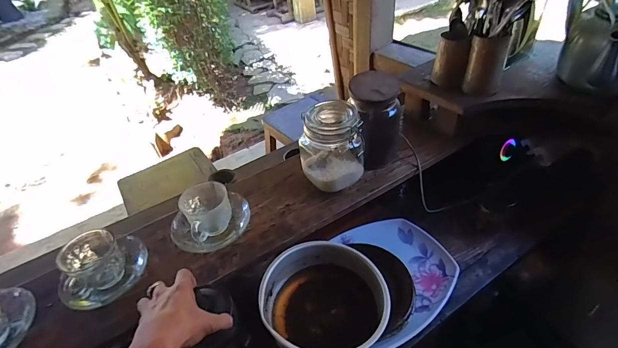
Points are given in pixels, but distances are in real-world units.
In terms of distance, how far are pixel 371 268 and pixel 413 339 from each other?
14.9 cm

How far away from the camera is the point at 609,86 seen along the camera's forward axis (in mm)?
643

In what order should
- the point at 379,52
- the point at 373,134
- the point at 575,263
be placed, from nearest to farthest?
the point at 373,134, the point at 575,263, the point at 379,52

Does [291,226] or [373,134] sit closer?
[291,226]

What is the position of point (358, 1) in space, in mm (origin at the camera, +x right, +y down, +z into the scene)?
(177, -614, 1225)

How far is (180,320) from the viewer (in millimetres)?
388

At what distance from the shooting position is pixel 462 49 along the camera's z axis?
2.275ft

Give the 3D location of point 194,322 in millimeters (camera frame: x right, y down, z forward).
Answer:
(-133, 173, 400)

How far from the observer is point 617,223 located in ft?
2.83

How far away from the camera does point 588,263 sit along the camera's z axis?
993 millimetres

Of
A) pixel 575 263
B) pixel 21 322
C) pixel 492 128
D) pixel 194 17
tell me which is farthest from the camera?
pixel 194 17

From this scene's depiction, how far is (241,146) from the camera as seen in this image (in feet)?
9.26

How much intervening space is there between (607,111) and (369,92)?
0.49 metres

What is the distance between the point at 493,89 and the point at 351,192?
0.36 meters

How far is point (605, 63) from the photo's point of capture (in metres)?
0.60

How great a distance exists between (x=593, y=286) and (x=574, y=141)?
0.52 m

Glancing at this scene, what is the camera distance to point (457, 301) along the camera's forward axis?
0.65m

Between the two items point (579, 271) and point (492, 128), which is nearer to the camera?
point (492, 128)

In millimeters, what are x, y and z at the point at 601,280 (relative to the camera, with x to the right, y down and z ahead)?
(843, 307, 988)

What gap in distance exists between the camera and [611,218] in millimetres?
865

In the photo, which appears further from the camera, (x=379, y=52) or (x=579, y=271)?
(x=379, y=52)

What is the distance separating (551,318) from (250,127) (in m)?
2.35

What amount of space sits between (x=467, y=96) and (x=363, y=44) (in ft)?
2.14
